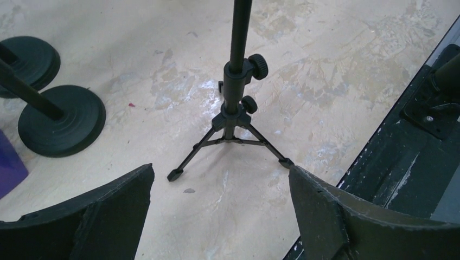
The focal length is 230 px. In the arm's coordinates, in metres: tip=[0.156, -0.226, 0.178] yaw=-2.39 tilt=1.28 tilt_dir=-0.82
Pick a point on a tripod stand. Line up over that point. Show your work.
Tripod stand: at (242, 69)
Spot straight below the gripper: (223, 206)
Gap right in the picture ≈ 0.015 m
Gap up in the picture ≈ 0.080 m
Picture right, in the arm's axes = (cos(yaw), sin(yaw)) = (cos(-2.39), sin(-2.39)) = (-0.731, -0.683)
Picture up, in the arm's axes = (-sin(yaw), cos(yaw)) = (0.683, -0.731)
Move = gap right × picture right + gap up × picture up = 0.015 × (-0.731, -0.683) + 0.080 × (0.683, -0.731) = (0.044, -0.069) m
New position = tip + move = (0.156, -0.226) + (0.044, -0.069) = (0.200, -0.295) m
Distance to move = √(0.044² + (-0.069)²) = 0.082 m
Lined up already (within 0.02 m)? 0.082 ≥ 0.02, so no
